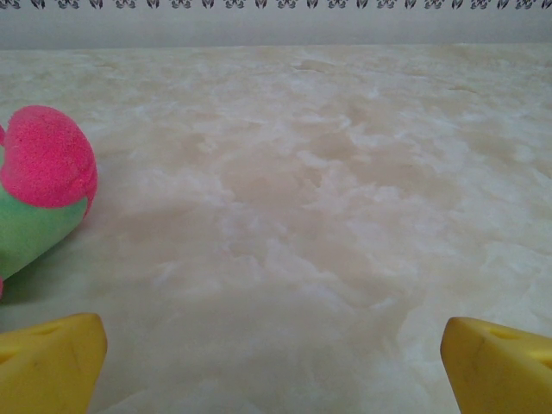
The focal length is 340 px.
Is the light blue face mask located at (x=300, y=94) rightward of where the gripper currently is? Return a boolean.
I can't tell, because I don't see any light blue face mask.

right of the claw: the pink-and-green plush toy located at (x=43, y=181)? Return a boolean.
False

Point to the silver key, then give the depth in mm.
I'd need a view that shows the silver key, and this one doesn't.

